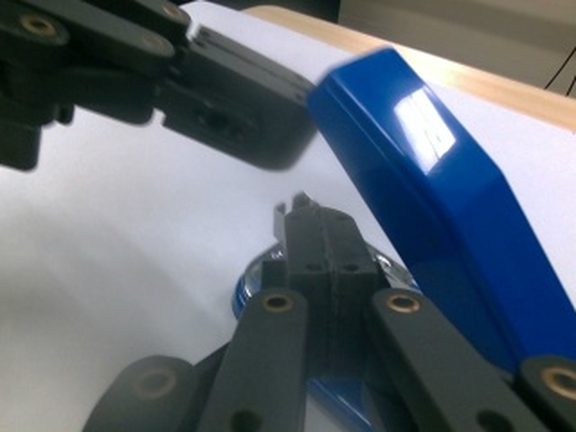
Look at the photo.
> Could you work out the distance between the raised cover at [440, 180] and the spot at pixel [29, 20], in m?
Around 0.085 metres, point to point.
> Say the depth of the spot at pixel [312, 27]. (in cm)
Roughly 43.9 centimetres.
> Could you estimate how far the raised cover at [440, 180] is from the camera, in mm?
Roughly 86 millimetres from the viewpoint.
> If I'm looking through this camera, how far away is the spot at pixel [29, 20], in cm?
Maybe 6.7 centimetres.
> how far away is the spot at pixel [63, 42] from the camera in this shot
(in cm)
I'd estimate 6.9 centimetres.
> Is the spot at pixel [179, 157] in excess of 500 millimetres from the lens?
No.
